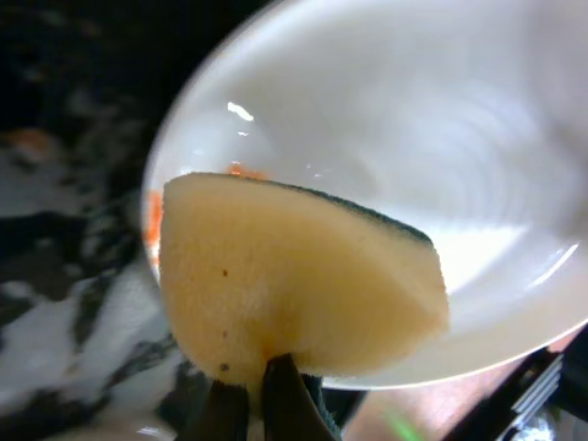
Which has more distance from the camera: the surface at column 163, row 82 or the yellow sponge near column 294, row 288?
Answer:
the surface at column 163, row 82
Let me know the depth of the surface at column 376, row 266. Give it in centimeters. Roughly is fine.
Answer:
about 8 cm
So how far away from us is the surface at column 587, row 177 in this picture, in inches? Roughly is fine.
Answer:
about 6 in
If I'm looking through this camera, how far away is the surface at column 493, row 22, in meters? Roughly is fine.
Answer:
about 0.13 m
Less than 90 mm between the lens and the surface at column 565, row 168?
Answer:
no
